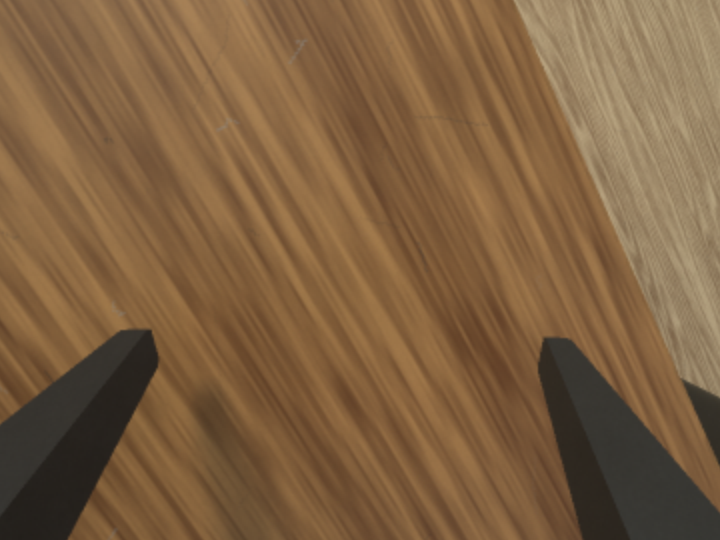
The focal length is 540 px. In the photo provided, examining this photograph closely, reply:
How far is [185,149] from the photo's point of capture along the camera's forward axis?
12.7 centimetres

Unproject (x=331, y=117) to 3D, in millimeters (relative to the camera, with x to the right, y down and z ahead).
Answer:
(-6, -36, 128)

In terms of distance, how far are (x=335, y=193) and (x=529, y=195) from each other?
0.049 m

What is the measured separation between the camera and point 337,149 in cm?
12.9

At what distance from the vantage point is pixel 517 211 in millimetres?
133

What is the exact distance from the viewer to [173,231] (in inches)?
5.07

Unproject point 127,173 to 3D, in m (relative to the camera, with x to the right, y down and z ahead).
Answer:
(-0.051, -0.022, 0.127)

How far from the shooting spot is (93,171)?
0.126 metres

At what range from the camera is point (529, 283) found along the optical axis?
136mm

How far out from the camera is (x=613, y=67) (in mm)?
817

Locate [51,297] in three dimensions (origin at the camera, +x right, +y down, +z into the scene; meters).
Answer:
(-0.069, 0.006, 0.129)

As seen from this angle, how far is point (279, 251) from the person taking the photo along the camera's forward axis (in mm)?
131

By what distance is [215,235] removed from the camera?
0.129m

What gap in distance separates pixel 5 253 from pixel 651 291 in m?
0.939
